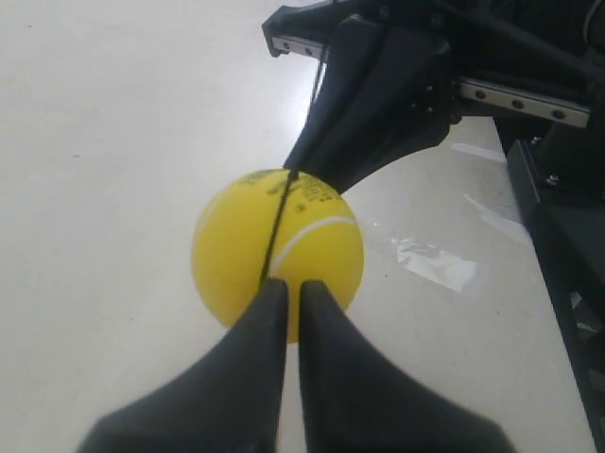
The spot at x=537, y=340 or the ball seen at x=278, y=250: which one is farther away from the camera? Answer: the spot at x=537, y=340
Depth to the spot at x=336, y=58, please. No need to be exact. Answer: 18 centimetres
Depth estimate for the spot at x=127, y=348, please. No need to be exact. Answer: 22 centimetres
